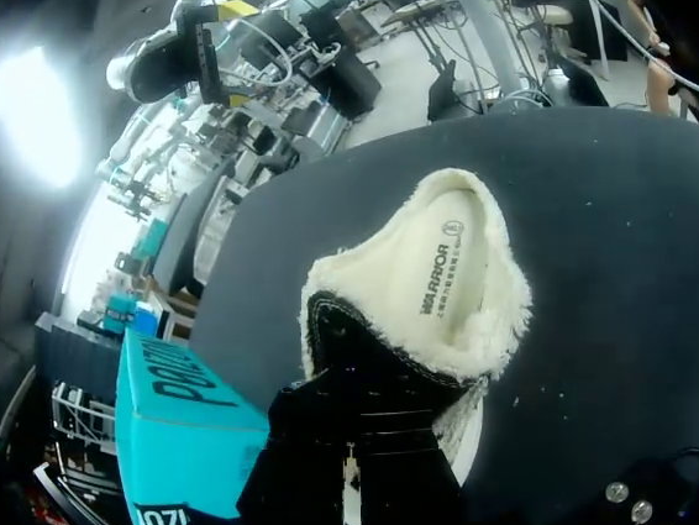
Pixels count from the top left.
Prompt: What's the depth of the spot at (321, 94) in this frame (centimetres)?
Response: Close to 186.0 cm.

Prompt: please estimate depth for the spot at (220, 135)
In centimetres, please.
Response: Somewhere near 310.8 cm.

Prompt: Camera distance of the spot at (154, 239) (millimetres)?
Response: The spot at (154, 239) sits about 1985 mm away.

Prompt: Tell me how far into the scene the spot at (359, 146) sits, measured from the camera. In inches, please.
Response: The spot at (359, 146) sits about 14.2 in away.

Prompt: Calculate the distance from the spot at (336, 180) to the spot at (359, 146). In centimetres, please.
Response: Roughly 6.7 cm.

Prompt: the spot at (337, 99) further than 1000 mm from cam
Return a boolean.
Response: true

